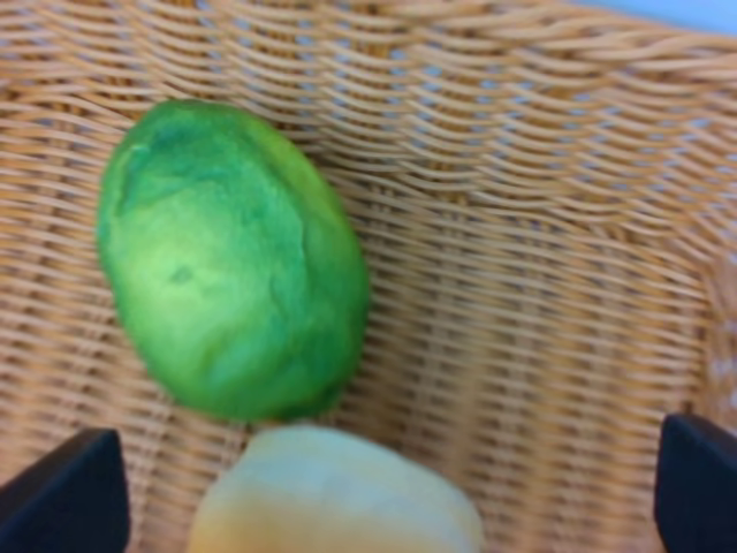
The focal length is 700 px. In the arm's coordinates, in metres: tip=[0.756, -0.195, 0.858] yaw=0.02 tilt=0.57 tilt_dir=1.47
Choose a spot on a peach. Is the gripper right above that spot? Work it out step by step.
Peach: at (334, 490)
Spot straight below the gripper: (360, 436)
Gap right in the image: about -0.007 m
Gap up in the image: about -0.011 m
Image right, in the arm's axes = (cos(yaw), sin(yaw)) = (cos(0.02), sin(0.02)) = (1.000, 0.020)
Image up, in the arm's axes = (-sin(yaw), cos(yaw)) = (-0.020, 1.000)
Move = gap right * image right + gap up * image up = -0.007 * (1.000, 0.020) + (-0.011) * (-0.020, 1.000) = (-0.007, -0.011) m
New position = tip + move = (0.756, -0.195) + (-0.007, -0.011) = (0.749, -0.206) m
Distance to move = sqrt((-0.007)^2 + (-0.011)^2) = 0.013 m
Lined up (within 0.02 m)? 0.013 < 0.02, so yes
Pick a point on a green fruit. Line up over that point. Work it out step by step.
Green fruit: at (230, 260)
Spot straight below the gripper: (360, 436)
Gap right in the image: about -0.031 m
Gap up in the image: about 0.042 m
Image right, in the arm's axes = (cos(yaw), sin(yaw)) = (cos(0.02), sin(0.02)) = (1.000, 0.020)
Image up, in the arm's axes = (-sin(yaw), cos(yaw)) = (-0.020, 1.000)
Move = gap right * image right + gap up * image up = -0.031 * (1.000, 0.020) + 0.042 * (-0.020, 1.000) = (-0.032, 0.041) m
New position = tip + move = (0.756, -0.195) + (-0.032, 0.041) = (0.724, -0.154) m
Distance to move = sqrt((-0.032)^2 + 0.041^2) = 0.052 m
Lined up already (within 0.02 m)? 0.052 >= 0.02, so no
